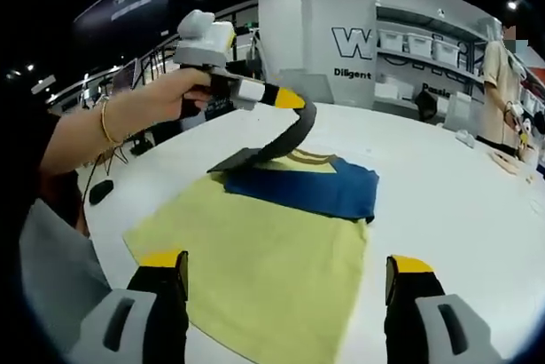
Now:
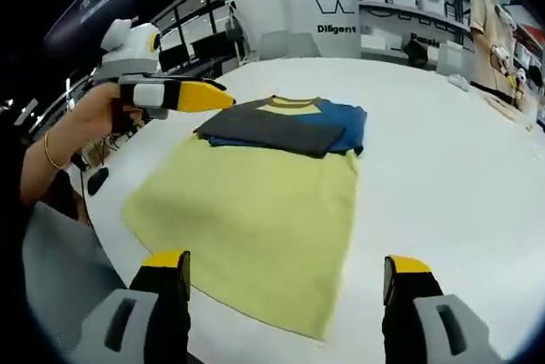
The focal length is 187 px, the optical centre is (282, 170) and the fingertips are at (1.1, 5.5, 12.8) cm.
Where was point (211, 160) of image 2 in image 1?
[223, 205]
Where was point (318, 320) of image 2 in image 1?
out of view
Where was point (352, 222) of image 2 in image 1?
[358, 287]
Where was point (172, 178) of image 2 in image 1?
[183, 217]
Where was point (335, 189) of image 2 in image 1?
[343, 255]
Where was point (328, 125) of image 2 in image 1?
[342, 188]
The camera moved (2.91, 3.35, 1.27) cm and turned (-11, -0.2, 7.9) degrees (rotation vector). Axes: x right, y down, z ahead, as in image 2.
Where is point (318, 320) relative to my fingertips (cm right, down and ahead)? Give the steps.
Same point in image 1: out of view, so can't triangulate
Estimated depth ≈ 11.8 cm
Right of the camera ≈ 3.0 cm
Down from the camera ≈ 12.6 cm
Offset = (right, down, depth) - fingertips = (3.0, 12.6, 11.8) - (1.1, 5.5, 12.8) = (1.9, 7.1, -1.0) cm
Is that point where the fingertips would close? no
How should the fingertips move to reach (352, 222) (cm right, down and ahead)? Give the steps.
Same point in image 1: (358, 287)
Lens distortion: too large to triangulate
Estimated depth ≈ 18.6 cm
Right of the camera ≈ 7.4 cm
Down from the camera ≈ 5.5 cm
Offset = (right, down, depth) - fingertips = (7.4, 5.5, 18.6) - (1.1, 5.5, 12.8) = (6.3, 0.0, 5.8) cm
Is that point where the fingertips would close? no
